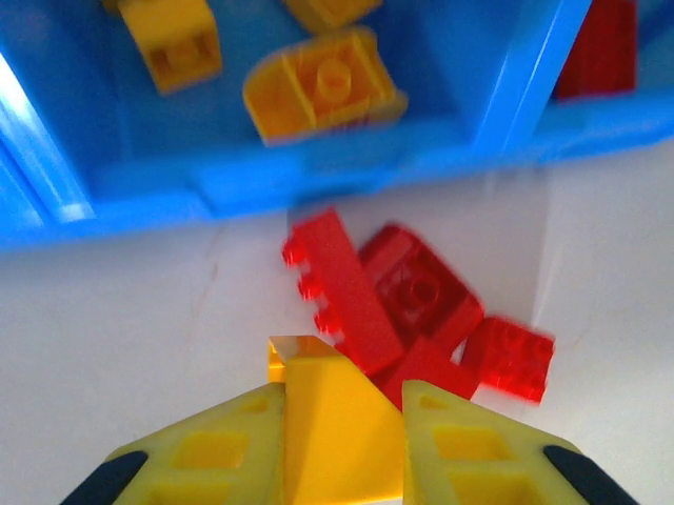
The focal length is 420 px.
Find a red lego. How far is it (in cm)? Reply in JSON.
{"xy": [507, 355], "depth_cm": 17.7}
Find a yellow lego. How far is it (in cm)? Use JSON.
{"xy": [326, 83], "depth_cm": 15.9}
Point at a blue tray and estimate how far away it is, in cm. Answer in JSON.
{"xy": [141, 162], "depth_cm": 12.8}
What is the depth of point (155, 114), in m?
0.18
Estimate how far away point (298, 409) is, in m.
0.08
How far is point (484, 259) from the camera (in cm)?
20.8
